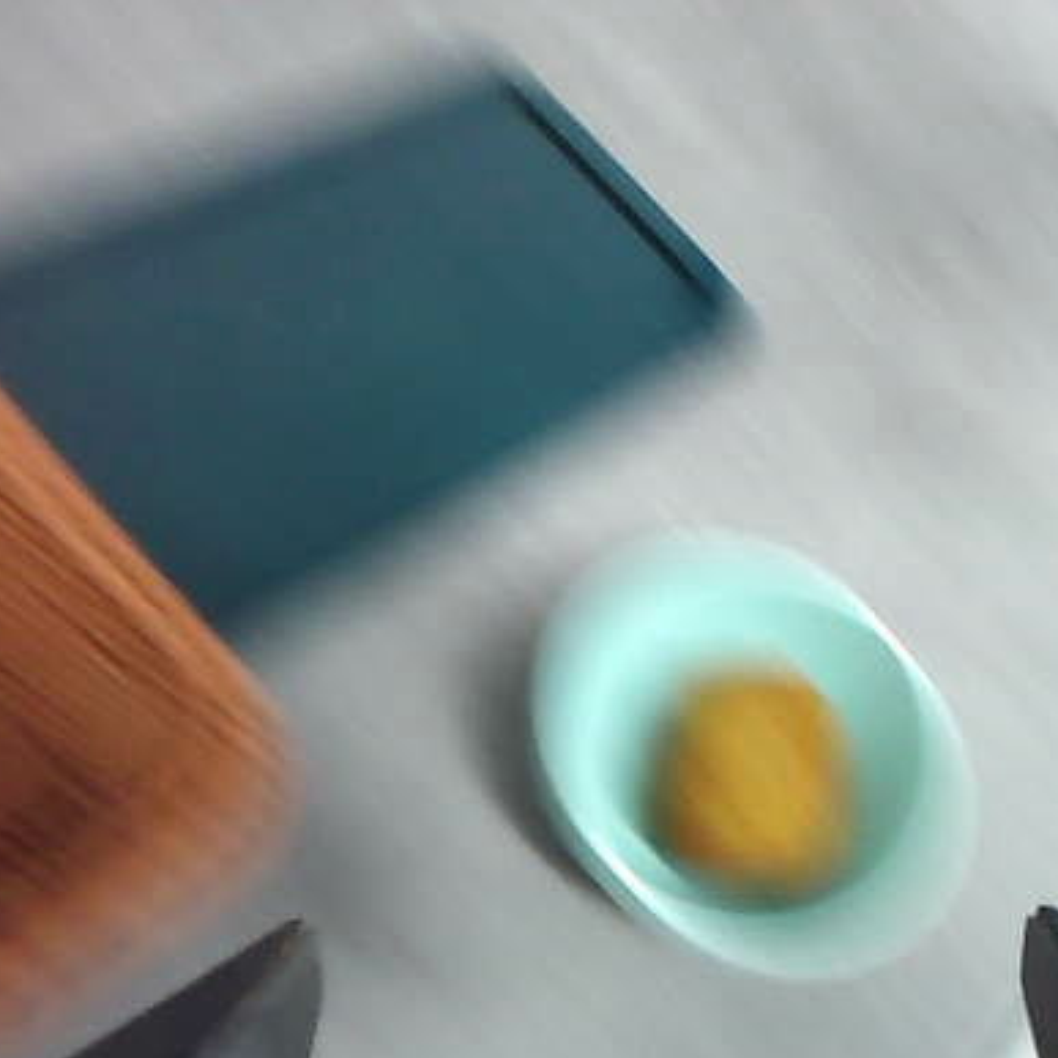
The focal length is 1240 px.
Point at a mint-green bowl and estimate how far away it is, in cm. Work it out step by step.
Position in the image: (676, 608)
Endpoints: (576, 589), (920, 933)
Apparent span = sqrt((920 - 576)^2 + (933 - 589)^2) = 486 px
Physical span ≈ 15.8 cm
Depth = focal length * physical span / apparent span = 1240 * 15.8 / 486 = 40.3 cm
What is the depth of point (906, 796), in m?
0.374
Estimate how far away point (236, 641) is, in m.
0.360
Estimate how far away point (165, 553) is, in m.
0.363
